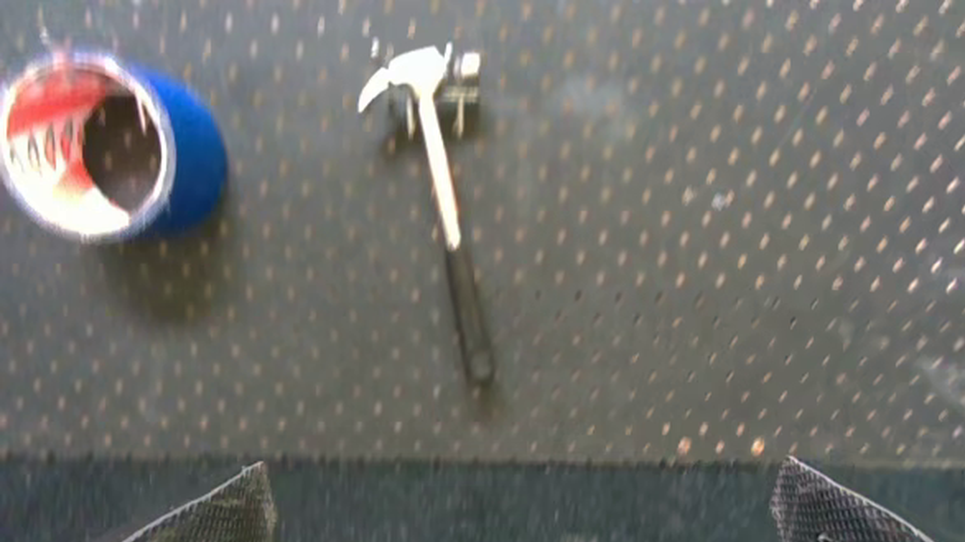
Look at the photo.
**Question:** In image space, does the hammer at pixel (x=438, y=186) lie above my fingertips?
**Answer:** yes

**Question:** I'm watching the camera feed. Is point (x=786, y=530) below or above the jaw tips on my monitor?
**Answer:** below

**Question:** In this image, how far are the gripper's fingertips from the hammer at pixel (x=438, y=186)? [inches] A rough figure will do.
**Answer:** 9 in

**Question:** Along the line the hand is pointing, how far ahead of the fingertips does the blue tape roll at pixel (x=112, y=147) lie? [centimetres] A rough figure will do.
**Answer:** 24 cm

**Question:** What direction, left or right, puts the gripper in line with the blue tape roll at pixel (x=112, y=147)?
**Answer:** left

